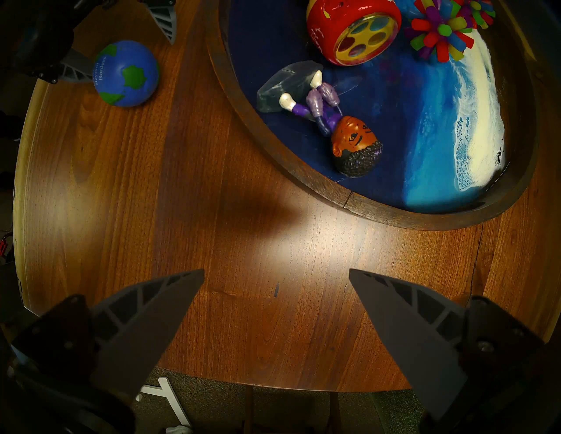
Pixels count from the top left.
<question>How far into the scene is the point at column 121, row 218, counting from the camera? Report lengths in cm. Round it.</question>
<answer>22 cm</answer>
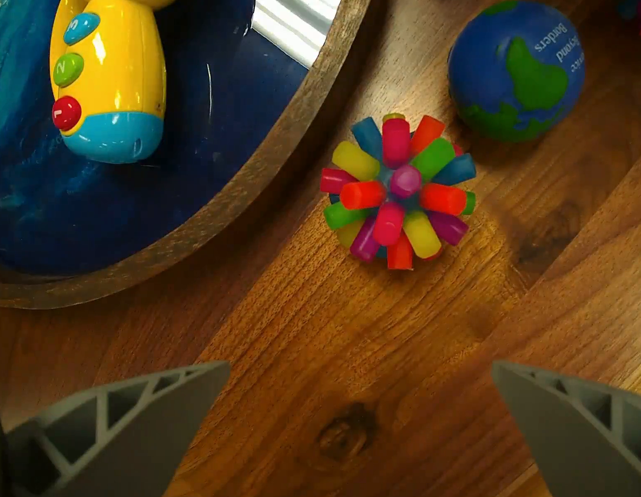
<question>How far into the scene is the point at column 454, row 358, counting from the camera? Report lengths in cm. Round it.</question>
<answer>23 cm</answer>
